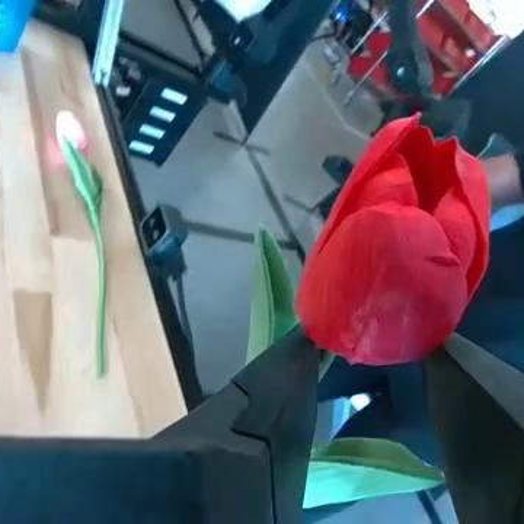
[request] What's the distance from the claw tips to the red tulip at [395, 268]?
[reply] It measures 2.9 cm.
